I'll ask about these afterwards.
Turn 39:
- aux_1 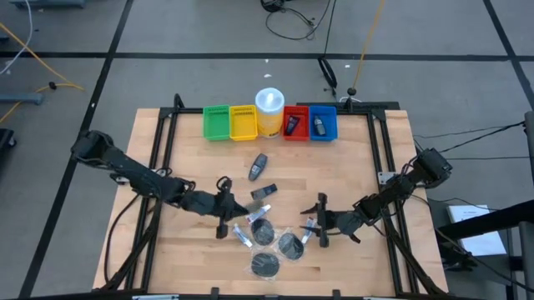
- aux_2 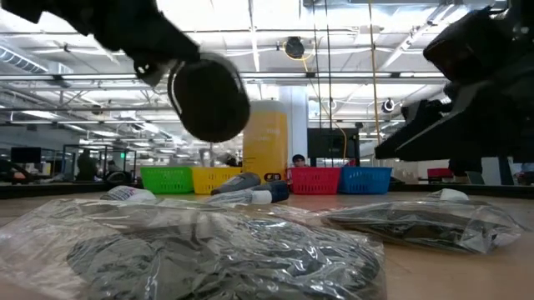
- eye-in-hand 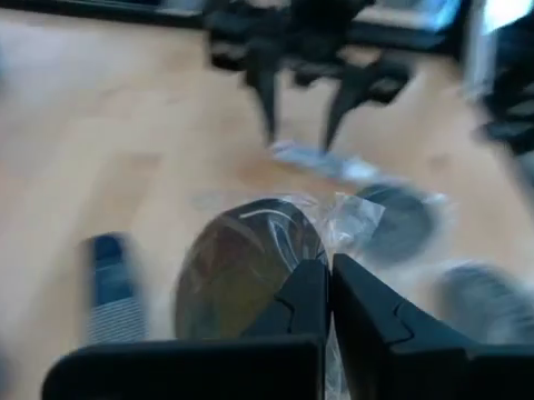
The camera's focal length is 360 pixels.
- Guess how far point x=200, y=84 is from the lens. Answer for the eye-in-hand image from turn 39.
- approximately 43.6cm
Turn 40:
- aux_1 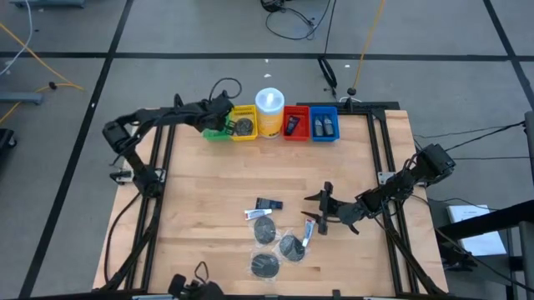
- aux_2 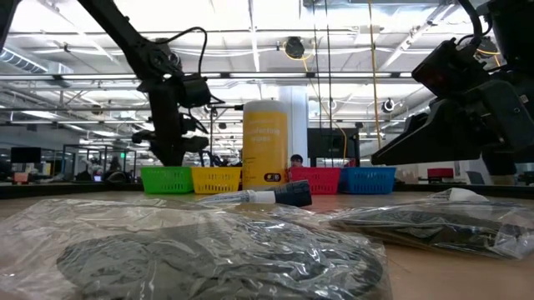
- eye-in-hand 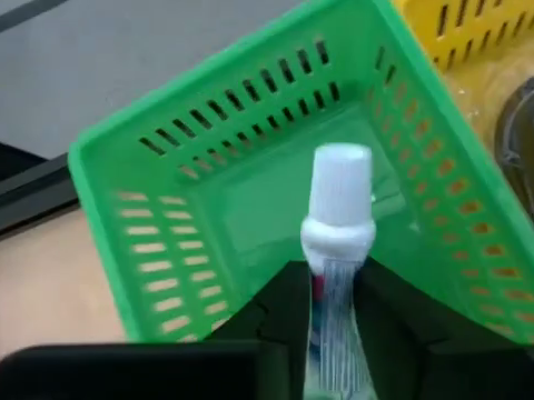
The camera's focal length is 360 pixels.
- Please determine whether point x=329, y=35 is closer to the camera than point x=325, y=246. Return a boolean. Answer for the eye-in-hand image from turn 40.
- false
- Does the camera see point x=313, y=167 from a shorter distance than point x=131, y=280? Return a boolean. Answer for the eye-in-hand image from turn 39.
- false
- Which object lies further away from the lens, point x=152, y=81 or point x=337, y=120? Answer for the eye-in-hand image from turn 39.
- point x=152, y=81
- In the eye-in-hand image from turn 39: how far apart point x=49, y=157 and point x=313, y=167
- approximately 24.0cm
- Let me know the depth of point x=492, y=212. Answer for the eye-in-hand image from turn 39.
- approximately 32.2cm
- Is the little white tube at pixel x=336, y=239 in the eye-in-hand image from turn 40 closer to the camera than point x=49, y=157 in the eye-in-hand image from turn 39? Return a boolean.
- true
